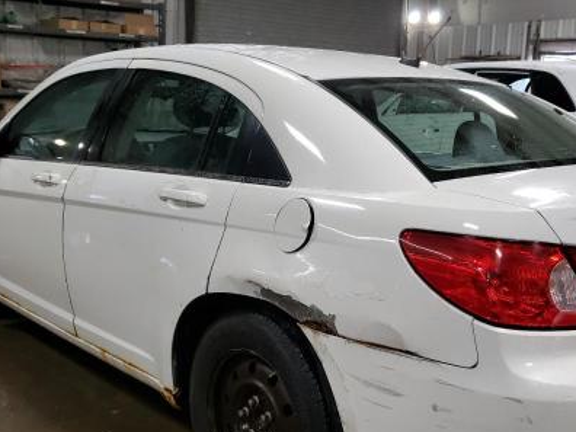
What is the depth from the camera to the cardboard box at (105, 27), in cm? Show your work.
Edges: (88, 26), (121, 28)
Physical span parallel to the image plane ≈ 40.0 cm
Span in the image = √((121 - 88)² + (28 - 26)²) = 33 px
Focal length ≈ 730 px
Distance from the camera = focal length · physical span / span in the image = 730 · 40.0 / 33 = 884.8 cm
